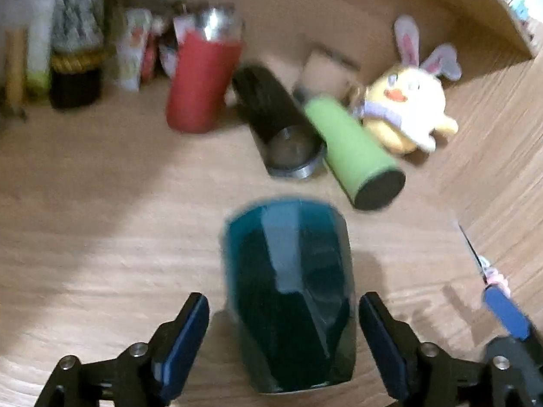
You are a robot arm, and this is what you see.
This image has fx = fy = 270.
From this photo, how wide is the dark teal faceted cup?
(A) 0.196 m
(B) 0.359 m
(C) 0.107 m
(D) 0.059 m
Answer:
D
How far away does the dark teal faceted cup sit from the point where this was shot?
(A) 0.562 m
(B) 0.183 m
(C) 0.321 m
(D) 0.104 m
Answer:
D
